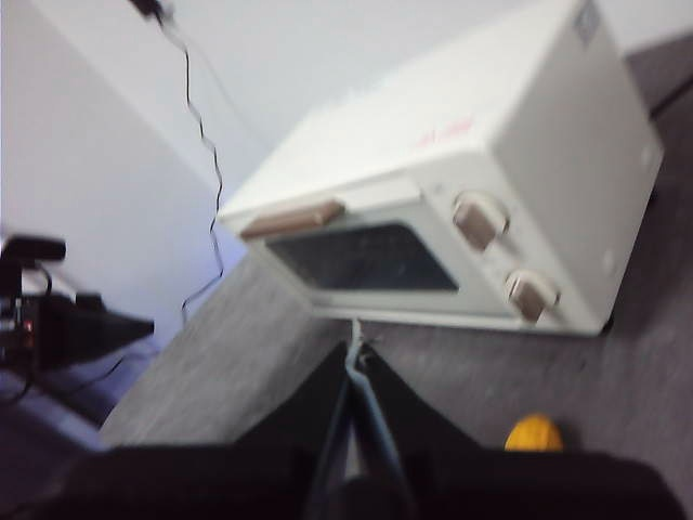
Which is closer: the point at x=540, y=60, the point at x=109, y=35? the point at x=540, y=60
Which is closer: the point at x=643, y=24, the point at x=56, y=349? the point at x=56, y=349
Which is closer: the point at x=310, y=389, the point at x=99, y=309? the point at x=310, y=389
